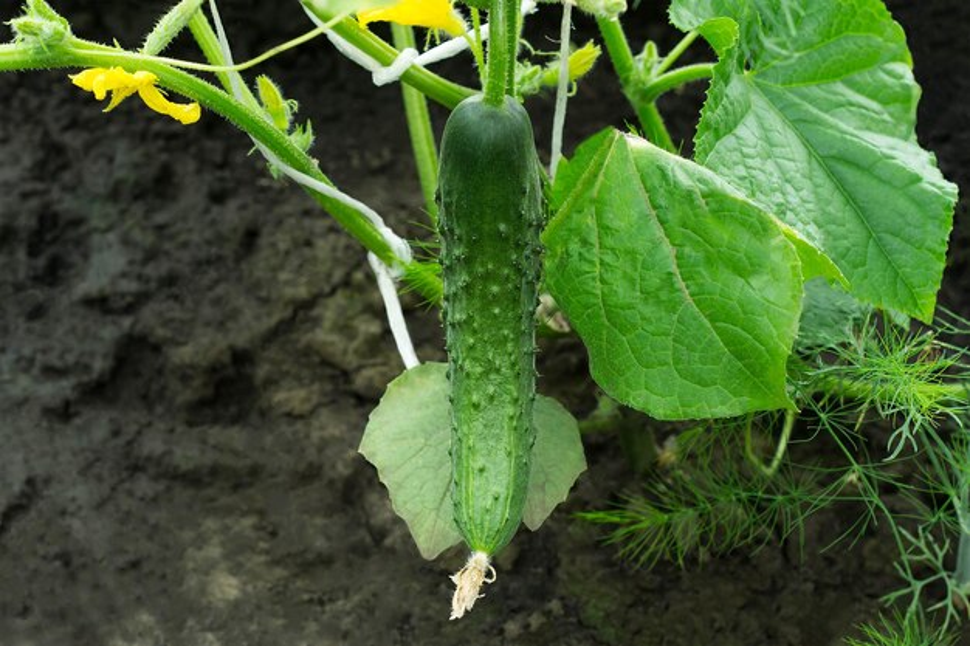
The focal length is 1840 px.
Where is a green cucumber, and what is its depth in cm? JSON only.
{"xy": [490, 310], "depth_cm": 51.8}
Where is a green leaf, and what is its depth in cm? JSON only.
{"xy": [673, 282], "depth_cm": 52.4}
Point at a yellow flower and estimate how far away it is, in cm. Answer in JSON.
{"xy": [132, 87], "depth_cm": 48.8}
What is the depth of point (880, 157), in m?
0.553
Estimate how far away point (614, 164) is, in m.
0.528
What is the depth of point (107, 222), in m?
0.714
